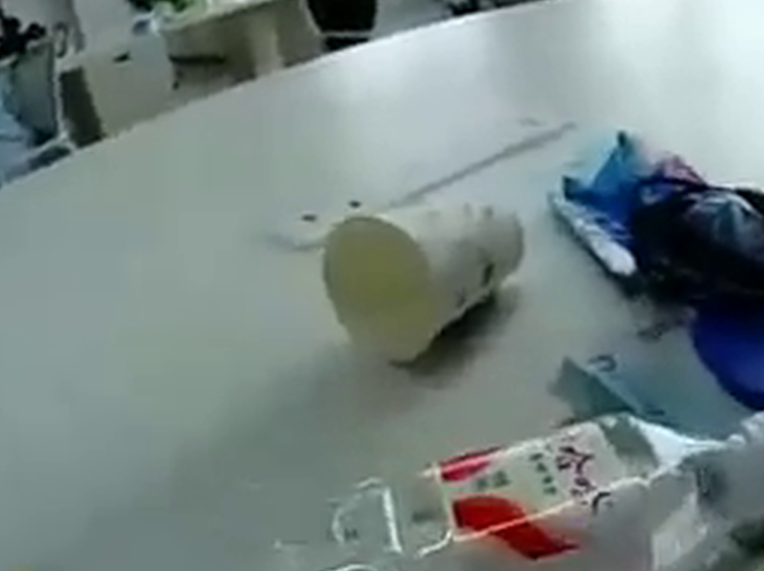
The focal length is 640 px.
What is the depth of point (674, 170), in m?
0.370
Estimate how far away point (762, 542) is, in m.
0.180
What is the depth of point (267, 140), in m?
0.647
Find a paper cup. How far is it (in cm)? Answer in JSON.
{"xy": [403, 270], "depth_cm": 26.8}
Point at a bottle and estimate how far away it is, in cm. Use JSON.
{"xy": [551, 539], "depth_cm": 14.5}
